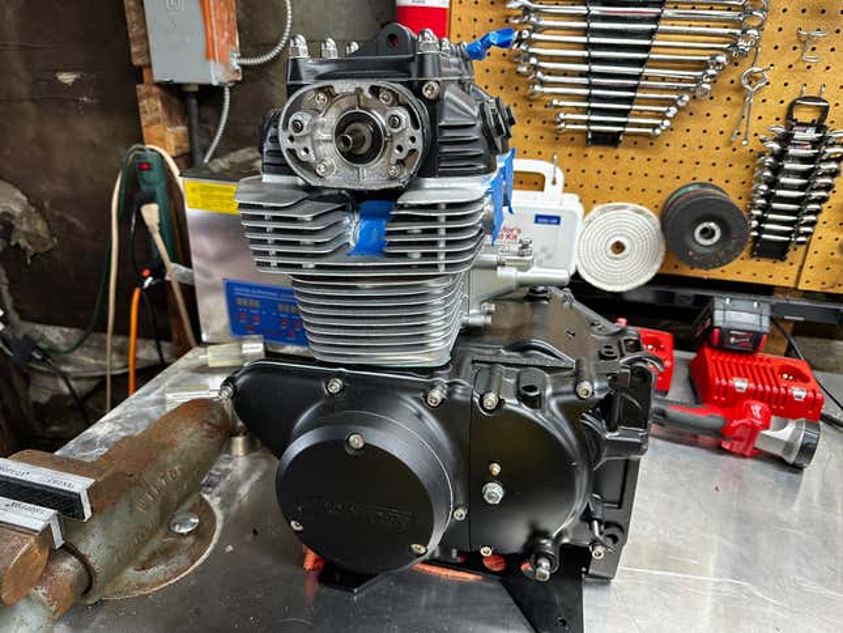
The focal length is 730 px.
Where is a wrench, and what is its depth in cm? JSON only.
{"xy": [641, 29], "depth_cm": 102.4}
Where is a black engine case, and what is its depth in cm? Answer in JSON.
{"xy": [463, 444], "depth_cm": 69.2}
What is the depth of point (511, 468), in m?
0.687
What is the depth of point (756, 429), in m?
0.927
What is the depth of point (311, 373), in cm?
71.8
